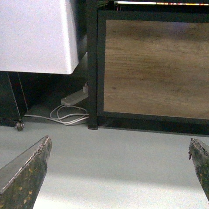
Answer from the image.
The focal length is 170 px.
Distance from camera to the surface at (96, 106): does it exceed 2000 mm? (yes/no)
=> no
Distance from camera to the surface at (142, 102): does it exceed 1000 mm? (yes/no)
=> no
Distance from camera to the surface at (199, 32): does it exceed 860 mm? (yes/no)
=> no
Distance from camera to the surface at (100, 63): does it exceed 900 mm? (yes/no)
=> no
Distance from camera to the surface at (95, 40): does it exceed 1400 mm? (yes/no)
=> no
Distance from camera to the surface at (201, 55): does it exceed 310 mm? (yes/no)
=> yes
